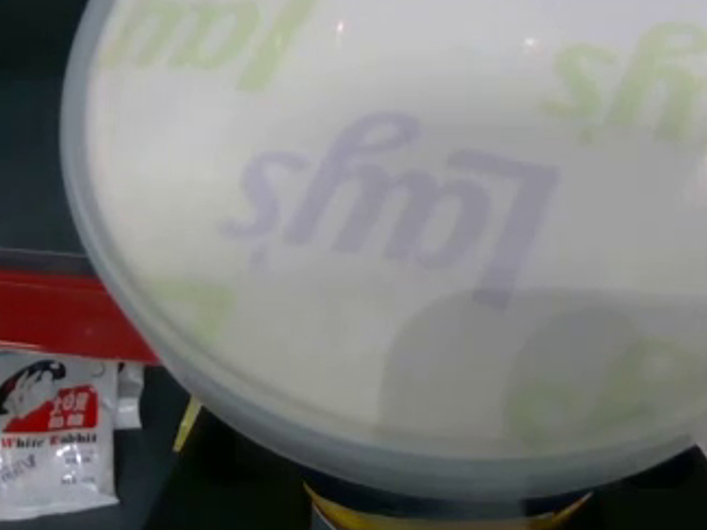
The photo places pixel <14, 291> at a depth of 31.9 cm.
The camera is separated from pixel <27, 489> by 66.4 cm.
A string stretched from pixel <31, 291> to pixel <14, 291> would measure 0.8 cm.
The estimated distance from pixel <27, 489> to pixel <40, 33> is 43.0 cm.
Of pixel <31, 291> and pixel <121, 393>, the one in front from the camera's view is pixel <31, 291>.
Seen from the camera, pixel <40, 33> lies at a depth of 44.8 cm.
